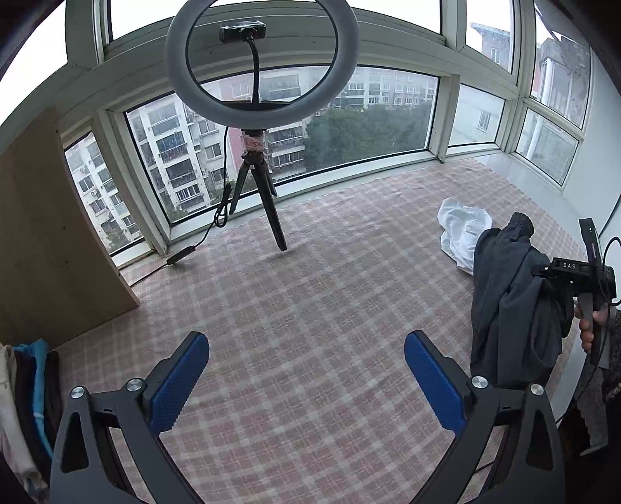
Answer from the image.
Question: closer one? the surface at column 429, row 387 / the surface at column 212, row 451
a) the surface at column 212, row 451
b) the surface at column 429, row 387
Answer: b)

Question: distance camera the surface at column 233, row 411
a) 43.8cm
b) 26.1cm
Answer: b)

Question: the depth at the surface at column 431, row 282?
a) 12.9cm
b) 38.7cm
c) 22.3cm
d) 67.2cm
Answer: b)

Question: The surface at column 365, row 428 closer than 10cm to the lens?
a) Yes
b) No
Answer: b)

